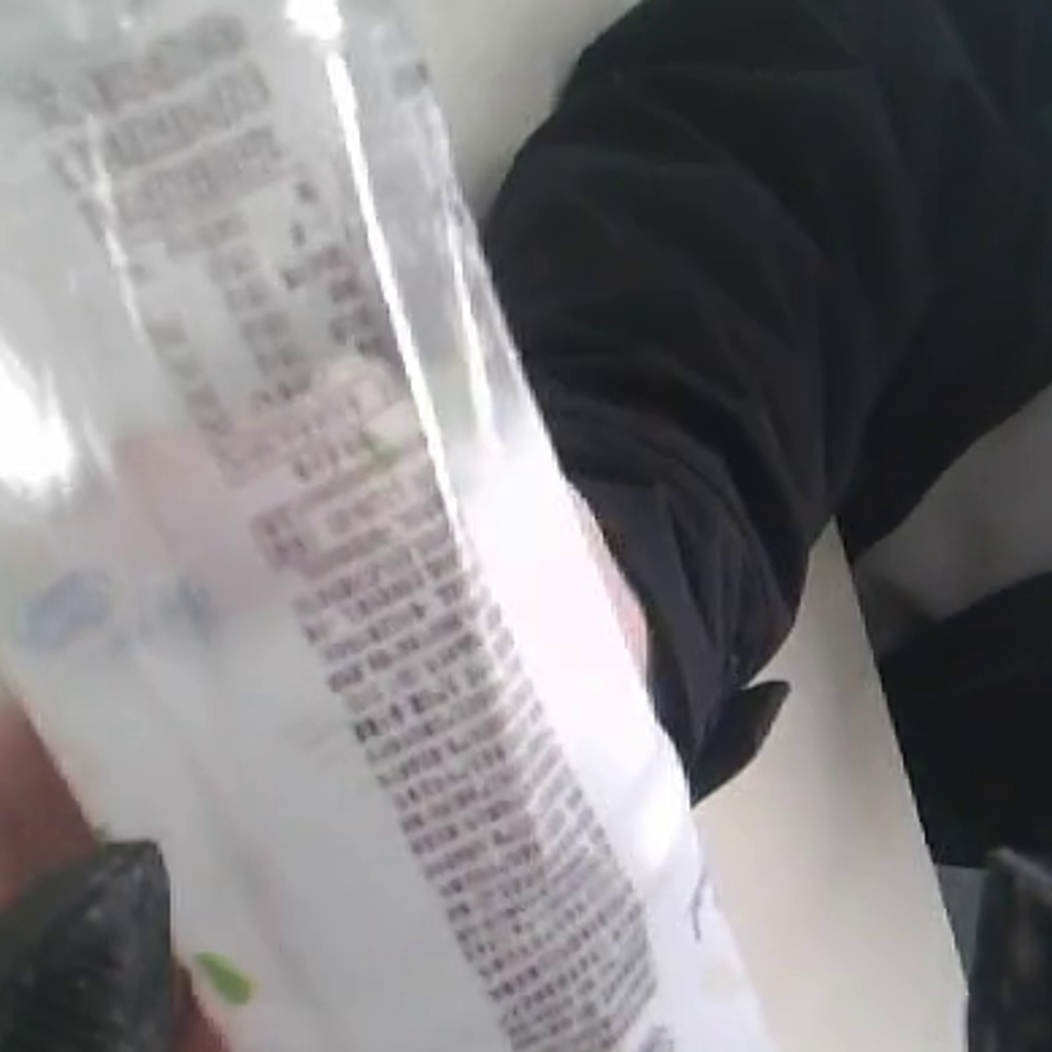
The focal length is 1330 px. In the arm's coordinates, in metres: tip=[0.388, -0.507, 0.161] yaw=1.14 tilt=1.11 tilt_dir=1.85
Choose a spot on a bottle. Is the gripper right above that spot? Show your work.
Bottle: at (396, 761)
Going straight down, the gripper lands at: (560, 943)
Gap right in the image ≈ -0.018 m
Gap up in the image ≈ 0.015 m
Image right, in the arm's axes = (cos(yaw), sin(yaw)) = (cos(1.14), sin(1.14)) = (0.418, 0.909)
Image up, in the arm's axes = (-sin(yaw), cos(yaw)) = (-0.909, 0.418)
Move = gap right · image right + gap up · image up = -0.018 · (0.418, 0.909) + 0.015 · (-0.909, 0.418) = (-0.021, -0.010) m
Goal = tip + move = (0.388, -0.507) + (-0.021, -0.010) = (0.367, -0.517) m
Length of the move = √((-0.021)² + (-0.010)²) = 0.023 m
Lined up (within 0.02 m)? 0.023 ≥ 0.02, so no
